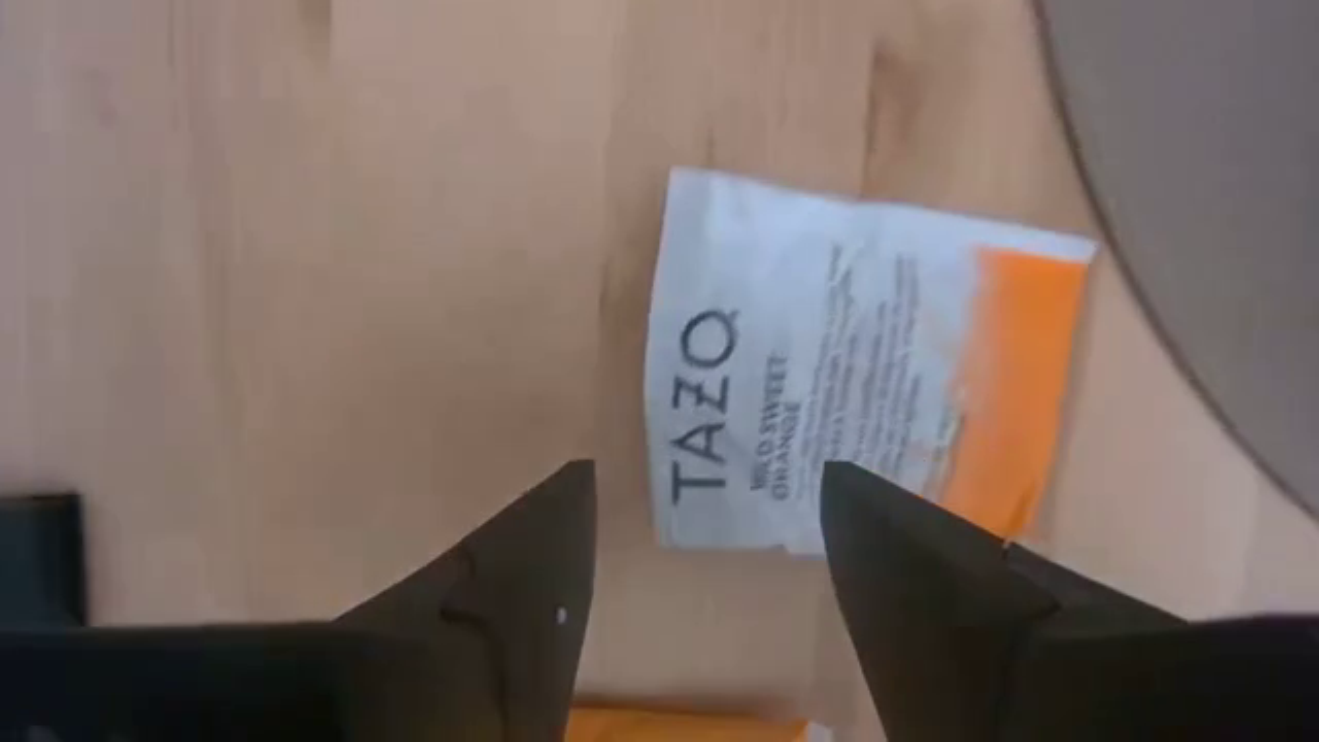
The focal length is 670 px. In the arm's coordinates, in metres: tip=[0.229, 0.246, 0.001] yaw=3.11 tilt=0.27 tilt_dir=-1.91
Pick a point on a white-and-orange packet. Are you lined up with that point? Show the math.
White-and-orange packet: pixel (866, 392)
Going straight down, the gripper lands at: (706, 468)
Offset right in the picture: about 0.031 m
Offset up in the picture: about 0.014 m
Picture right, in the arm's axes = (cos(yaw), sin(yaw)) = (cos(3.11), sin(3.11)) = (-1.000, 0.032)
Picture up, in the arm's axes = (-sin(yaw), cos(yaw)) = (-0.032, -1.000)
Move = offset right * picture right + offset up * picture up = 0.031 * (-1.000, 0.032) + 0.014 * (-0.032, -1.000) = (-0.031, -0.013) m
Goal = tip + move = (0.229, 0.246) + (-0.031, -0.013) = (0.198, 0.233) m
Length of the move = sqrt((-0.031)^2 + (-0.013)^2) = 0.034 m
Lined up (within 0.02 m)? 0.034 >= 0.02, so no
